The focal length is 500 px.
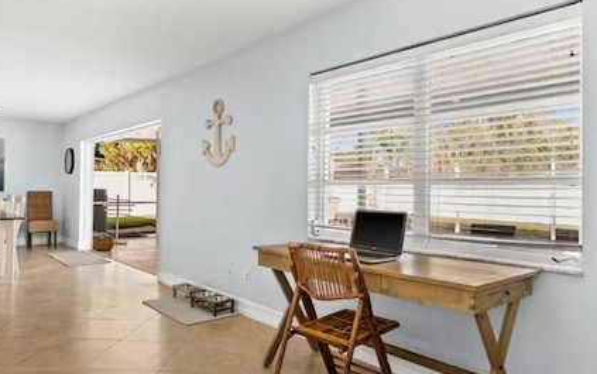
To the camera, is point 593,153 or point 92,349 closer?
point 593,153

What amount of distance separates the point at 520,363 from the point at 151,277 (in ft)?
15.5

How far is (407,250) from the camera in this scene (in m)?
3.16

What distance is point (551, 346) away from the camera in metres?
2.48

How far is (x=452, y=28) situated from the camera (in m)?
2.93

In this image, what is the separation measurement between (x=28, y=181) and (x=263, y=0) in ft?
25.1

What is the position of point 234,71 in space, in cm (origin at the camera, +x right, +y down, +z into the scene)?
(-60, -110, 480)

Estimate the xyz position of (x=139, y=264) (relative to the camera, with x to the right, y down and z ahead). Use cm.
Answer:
(-226, 110, 721)

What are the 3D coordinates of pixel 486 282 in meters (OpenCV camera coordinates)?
(0.83, 0.42, 2.21)

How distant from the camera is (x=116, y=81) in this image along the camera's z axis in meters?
6.04

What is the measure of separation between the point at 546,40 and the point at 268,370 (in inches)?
99.4

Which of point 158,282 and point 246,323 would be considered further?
point 158,282

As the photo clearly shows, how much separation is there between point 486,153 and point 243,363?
2.05m

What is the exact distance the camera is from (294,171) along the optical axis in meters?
4.04

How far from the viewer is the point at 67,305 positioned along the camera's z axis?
15.8ft

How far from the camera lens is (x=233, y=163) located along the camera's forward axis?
4.78 meters

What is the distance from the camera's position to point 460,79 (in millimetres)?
2910

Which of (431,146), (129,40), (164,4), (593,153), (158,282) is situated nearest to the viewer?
(593,153)

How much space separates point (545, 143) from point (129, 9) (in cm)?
298

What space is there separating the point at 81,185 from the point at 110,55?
177 inches

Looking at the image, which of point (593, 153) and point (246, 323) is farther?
point (246, 323)

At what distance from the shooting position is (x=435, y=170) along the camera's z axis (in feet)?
9.98

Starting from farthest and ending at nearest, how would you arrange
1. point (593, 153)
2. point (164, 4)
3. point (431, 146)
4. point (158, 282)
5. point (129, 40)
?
point (158, 282), point (129, 40), point (164, 4), point (431, 146), point (593, 153)
